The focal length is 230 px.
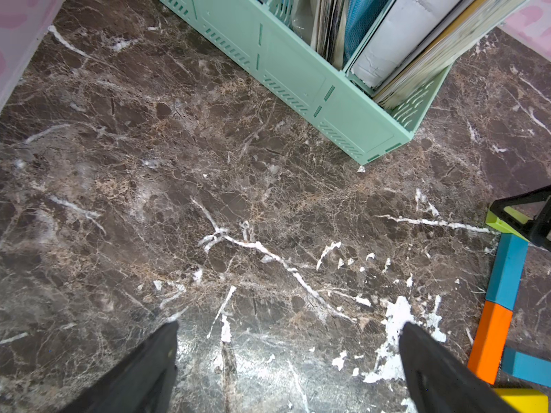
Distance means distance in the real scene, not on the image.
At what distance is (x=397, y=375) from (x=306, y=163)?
263mm

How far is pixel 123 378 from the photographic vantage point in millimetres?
69

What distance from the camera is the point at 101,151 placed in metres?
0.251

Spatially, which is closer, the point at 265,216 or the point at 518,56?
the point at 265,216

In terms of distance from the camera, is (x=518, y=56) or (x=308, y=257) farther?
(x=518, y=56)

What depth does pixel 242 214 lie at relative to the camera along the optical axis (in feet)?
0.865

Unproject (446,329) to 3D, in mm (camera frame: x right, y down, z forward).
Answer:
(220, 148, 284)

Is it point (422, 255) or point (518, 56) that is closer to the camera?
point (422, 255)

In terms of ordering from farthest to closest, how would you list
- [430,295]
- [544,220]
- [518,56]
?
1. [518,56]
2. [430,295]
3. [544,220]

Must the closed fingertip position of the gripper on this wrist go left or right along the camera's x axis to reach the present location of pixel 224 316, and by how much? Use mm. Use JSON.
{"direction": "left", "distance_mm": 59}

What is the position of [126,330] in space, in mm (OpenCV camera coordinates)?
(-147, 115, 241)

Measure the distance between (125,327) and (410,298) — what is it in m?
0.320

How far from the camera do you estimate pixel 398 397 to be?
269mm

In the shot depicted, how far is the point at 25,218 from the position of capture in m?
0.238

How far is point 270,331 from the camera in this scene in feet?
0.843

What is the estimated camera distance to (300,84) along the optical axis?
0.234m

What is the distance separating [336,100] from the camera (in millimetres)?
219

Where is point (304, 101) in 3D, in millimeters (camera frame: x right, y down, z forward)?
(33, -109, 253)

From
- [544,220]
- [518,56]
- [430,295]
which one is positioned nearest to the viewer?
[544,220]

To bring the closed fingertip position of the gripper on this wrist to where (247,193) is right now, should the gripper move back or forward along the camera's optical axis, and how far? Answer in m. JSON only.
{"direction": "forward", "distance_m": 0.171}

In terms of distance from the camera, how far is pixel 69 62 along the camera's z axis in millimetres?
255

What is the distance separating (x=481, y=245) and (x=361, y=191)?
18.9 centimetres

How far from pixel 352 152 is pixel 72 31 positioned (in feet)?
1.076

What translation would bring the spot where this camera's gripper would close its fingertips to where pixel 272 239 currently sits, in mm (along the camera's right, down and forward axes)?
(-8, -15, 170)

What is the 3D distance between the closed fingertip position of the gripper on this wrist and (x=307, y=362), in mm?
202

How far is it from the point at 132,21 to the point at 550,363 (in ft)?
2.114

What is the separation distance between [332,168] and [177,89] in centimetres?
19.5
